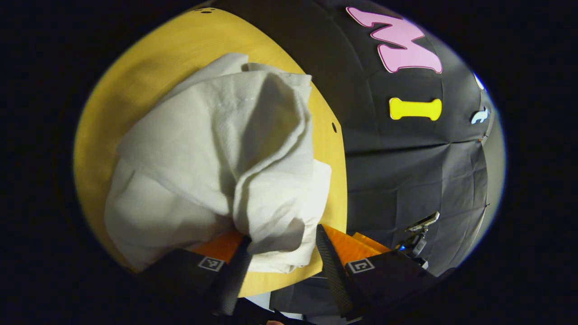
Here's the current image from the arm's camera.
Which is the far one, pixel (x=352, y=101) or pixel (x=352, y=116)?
pixel (x=352, y=116)
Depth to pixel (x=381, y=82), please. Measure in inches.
13.9
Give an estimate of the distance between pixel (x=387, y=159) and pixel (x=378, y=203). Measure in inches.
12.1
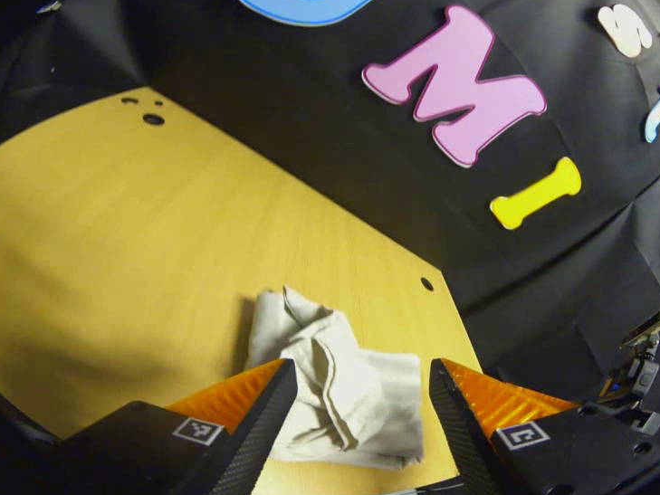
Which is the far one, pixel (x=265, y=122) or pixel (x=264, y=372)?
pixel (x=265, y=122)
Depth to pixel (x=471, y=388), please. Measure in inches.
4.0
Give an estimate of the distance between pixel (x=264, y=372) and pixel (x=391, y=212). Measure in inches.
24.8
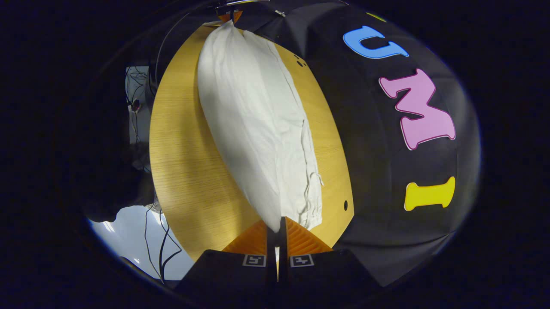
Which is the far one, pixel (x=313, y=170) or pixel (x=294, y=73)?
pixel (x=294, y=73)
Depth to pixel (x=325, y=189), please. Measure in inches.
17.5
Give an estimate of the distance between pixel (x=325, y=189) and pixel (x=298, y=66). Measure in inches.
27.8
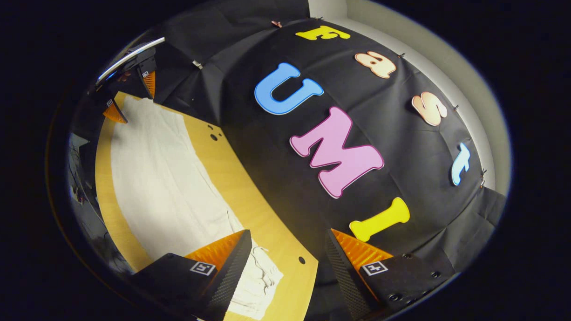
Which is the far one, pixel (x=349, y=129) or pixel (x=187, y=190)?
pixel (x=349, y=129)
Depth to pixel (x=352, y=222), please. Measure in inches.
24.7
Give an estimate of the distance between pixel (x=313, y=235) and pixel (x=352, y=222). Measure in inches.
9.5
